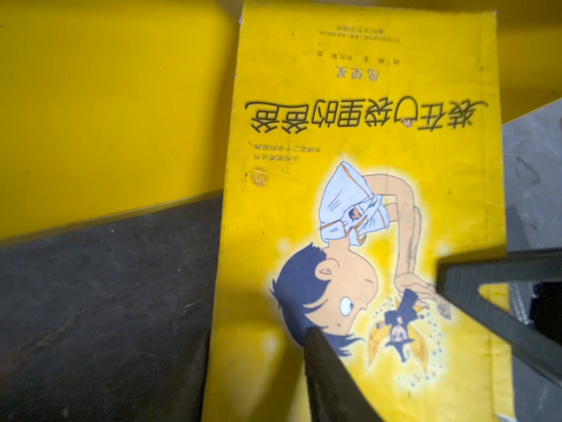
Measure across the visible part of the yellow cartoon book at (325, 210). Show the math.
True size ≈ 12.7 cm
Edge pixels: (223, 210), (504, 211)
Apparent size = √((504 − 223)² + (211 − 210)²) = 281 px
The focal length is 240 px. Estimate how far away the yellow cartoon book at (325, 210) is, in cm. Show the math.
Distance from the camera = focal length × true size ÷ apparent size = 240 × 12.7 ÷ 281 = 10.8 cm
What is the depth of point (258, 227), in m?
0.10
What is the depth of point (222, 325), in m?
0.09
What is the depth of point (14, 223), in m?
0.09
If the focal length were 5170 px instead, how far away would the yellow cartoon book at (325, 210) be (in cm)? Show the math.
Distance from the camera = focal length × true size ÷ apparent size = 5170 × 12.7 ÷ 281 = 233.7 cm
